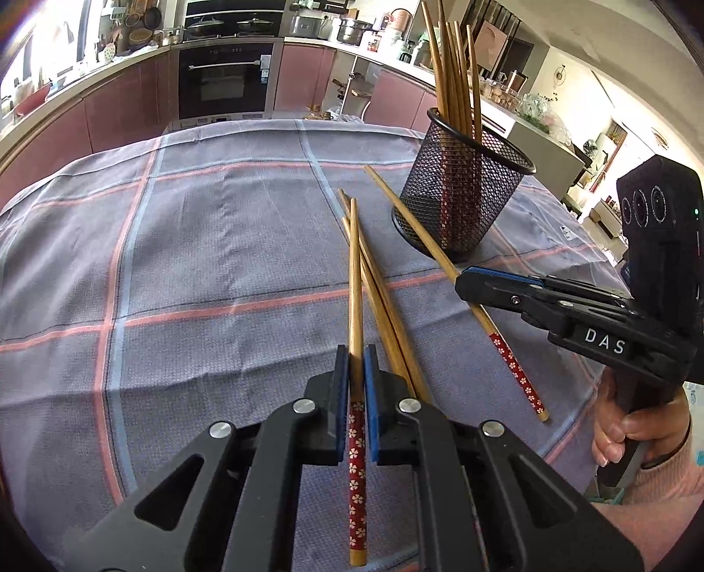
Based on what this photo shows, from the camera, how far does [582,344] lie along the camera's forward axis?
0.083m

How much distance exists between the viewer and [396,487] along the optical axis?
0.332 ft

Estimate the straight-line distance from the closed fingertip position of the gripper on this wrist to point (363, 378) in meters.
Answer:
0.019

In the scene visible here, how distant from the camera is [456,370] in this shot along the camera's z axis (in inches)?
5.85

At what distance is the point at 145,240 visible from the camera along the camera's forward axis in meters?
0.146

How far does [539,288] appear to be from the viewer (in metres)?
0.117

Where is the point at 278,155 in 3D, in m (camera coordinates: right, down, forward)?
(-0.075, -0.128, 0.241)

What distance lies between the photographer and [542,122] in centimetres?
76.6

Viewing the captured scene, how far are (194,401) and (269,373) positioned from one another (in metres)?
0.041

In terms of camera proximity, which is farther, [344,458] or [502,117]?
[502,117]

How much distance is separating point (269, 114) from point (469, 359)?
8.074ft

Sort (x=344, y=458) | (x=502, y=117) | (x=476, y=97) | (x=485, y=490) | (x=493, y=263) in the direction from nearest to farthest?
(x=485, y=490) < (x=344, y=458) < (x=476, y=97) < (x=493, y=263) < (x=502, y=117)

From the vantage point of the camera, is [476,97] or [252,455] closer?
[252,455]

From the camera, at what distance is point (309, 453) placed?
6.5 centimetres

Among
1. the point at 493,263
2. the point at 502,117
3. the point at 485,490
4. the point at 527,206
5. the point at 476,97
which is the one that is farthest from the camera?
the point at 502,117

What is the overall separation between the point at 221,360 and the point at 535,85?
5.023 meters

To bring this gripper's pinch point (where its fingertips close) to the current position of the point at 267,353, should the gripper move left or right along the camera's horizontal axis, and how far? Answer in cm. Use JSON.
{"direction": "left", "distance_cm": 4.3}

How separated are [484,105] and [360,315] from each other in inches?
31.00

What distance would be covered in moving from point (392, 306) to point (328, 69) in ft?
7.337

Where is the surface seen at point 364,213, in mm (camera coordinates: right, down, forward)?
(9, -59, 218)

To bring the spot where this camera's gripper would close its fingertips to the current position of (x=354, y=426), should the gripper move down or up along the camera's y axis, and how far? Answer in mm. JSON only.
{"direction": "down", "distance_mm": 25}

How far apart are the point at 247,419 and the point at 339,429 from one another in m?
0.059

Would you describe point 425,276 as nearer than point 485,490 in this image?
No

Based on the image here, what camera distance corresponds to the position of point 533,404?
13.8 centimetres

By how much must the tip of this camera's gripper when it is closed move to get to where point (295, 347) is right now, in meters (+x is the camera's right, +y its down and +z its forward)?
(-0.030, -0.003, 0.005)

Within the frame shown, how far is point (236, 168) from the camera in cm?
21.4

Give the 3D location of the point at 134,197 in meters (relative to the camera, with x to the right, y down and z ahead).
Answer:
(-0.188, -0.075, 0.166)
